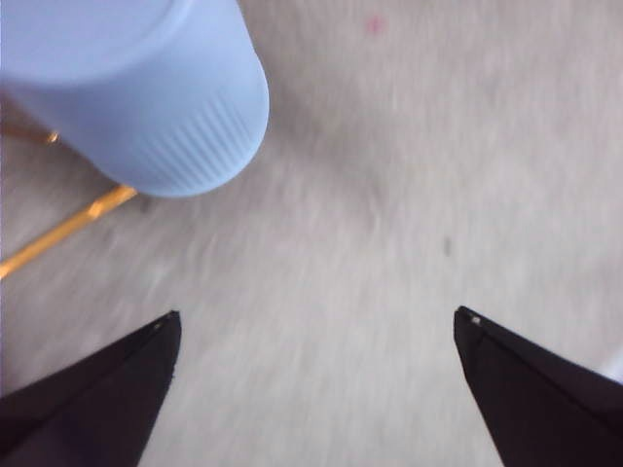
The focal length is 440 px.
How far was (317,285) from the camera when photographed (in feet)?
0.80

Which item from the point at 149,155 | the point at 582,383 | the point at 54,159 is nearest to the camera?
the point at 582,383

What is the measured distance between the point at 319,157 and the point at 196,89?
136 mm

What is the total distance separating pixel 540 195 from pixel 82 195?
25.4 cm

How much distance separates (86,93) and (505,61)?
0.792ft

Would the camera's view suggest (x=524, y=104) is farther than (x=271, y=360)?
Yes

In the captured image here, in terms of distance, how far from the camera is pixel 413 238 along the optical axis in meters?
0.25

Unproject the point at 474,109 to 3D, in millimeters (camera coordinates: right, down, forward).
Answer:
(90, -72, 256)

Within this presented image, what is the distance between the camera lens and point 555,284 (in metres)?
0.27

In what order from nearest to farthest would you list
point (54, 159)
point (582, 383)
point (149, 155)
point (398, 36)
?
point (582, 383) → point (149, 155) → point (54, 159) → point (398, 36)

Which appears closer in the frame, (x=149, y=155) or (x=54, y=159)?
(x=149, y=155)

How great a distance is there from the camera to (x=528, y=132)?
0.859 ft

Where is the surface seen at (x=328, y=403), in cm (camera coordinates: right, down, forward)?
(0.5, 9.3, 24.4)

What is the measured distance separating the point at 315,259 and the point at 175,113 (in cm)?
14.1

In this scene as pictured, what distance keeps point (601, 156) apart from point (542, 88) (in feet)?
0.18

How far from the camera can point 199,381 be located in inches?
9.20

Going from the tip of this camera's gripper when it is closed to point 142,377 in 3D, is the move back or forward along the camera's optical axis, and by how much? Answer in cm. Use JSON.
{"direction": "back", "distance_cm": 2.6}

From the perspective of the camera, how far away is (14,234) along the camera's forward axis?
21.9cm

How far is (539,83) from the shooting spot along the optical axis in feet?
0.86

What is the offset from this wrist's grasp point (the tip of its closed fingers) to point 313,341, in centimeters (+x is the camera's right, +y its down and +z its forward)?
(-0.3, 3.2, 11.0)

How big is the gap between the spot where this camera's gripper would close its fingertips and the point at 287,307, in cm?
10.9

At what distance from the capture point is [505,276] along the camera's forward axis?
26.0cm

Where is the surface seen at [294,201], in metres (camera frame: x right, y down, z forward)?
(-0.013, -0.018, 0.240)

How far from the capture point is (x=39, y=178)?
0.22 metres

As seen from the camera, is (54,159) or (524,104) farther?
(524,104)

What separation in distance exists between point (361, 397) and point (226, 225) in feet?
0.40

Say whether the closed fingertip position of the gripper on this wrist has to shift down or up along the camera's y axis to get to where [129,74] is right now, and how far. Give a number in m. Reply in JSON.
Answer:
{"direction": "up", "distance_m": 0.059}
